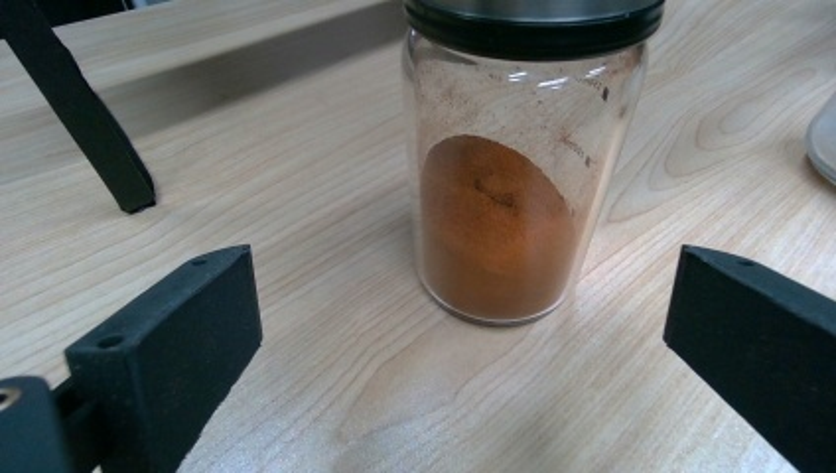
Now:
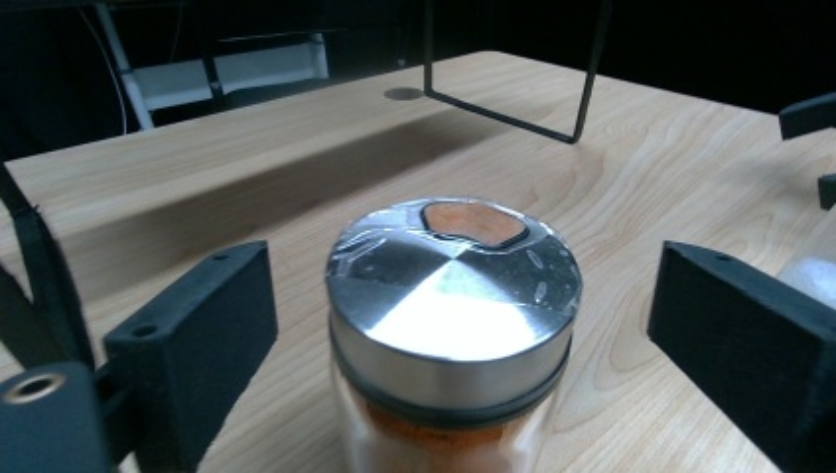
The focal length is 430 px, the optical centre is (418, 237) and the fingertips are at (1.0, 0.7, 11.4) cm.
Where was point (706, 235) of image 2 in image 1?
[769, 66]
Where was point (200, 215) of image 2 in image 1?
[232, 68]
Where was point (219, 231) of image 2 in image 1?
[253, 80]
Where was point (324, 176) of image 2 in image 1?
[354, 31]
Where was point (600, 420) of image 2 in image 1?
[655, 213]
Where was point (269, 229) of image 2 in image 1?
[303, 76]
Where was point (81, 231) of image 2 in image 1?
[118, 84]
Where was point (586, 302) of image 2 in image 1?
[637, 124]
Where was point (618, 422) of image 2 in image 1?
[674, 214]
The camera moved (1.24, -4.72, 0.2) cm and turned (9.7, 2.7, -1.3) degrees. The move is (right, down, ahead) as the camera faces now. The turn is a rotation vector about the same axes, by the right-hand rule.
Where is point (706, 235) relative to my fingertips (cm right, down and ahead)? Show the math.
Match in image 1: (769, 66)
Lens distortion: small
With the camera's turn undone = (769, 66) rotated by (-9.7, -2.7, 1.3) degrees = (724, 157)
Parallax in y = 157 − 235 = -78 px
Pixels from centre = 157 − 237 = -80 px
Depth = (focal length × move down − pixels from centre × move ahead) / parallax = (430 × (-4.72) − (-80) × 0.2) / (-78) = (-2029.6 − (-16)) / (-78) = -2013.6 / (-78) = 25.8 cm
Right of the camera ≈ 17.5 cm
Down from the camera ≈ -0.1 cm
From the fingertips = (right, down, depth) − fingertips = (17.5, -0.1, 25.8) − (1.0, 0.7, 11.4) = (16.5, -0.8, 14.4) cm
Between the fingers? no
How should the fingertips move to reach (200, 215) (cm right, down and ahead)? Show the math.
Match in image 1: (232, 68)
Lens distortion: small
With the camera's turn undone = (232, 68) rotated by (-9.7, -2.7, 1.3) degrees = (221, 141)
Parallax in y = 141 − 215 = -74 px
Pixels from centre = 141 − 237 = -96 px
Depth = (focal length × move down − pixels from centre × move ahead) / parallax = (430 × (-4.72) − (-96) × 0.2) / (-74) = (-2029.6 − (-19.2)) / (-74) = -2010.4 / (-74) = 27.2 cm
Right of the camera = (x − centre x) × depth / focal length = (200 − 418) × 27.2 / 430 = -13.8 cm
Down from the camera = (y − centre y) × depth / focal length = (215 − 237) × 27.2 / 430 = -1.4 cm
From the fingertips = (right, down, depth) − fingertips = (-13.8, -1.4, 27.2) − (1.0, 0.7, 11.4) = (-14.8, -2.1, 15.8) cm
Between the fingers? no
